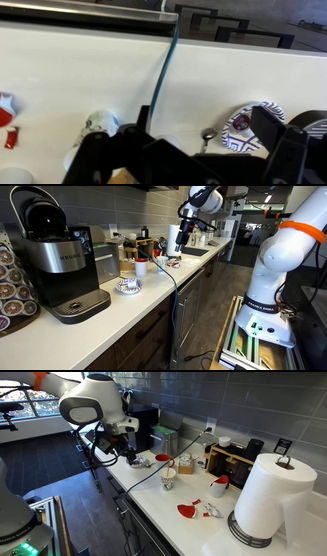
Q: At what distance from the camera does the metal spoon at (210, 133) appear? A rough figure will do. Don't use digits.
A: forty-five centimetres
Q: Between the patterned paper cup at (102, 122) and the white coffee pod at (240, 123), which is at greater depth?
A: the white coffee pod
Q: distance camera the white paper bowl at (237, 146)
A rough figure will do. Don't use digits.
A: forty-seven centimetres
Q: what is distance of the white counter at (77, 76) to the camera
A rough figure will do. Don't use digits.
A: thirty-four centimetres
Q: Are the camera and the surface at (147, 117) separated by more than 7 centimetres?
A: yes
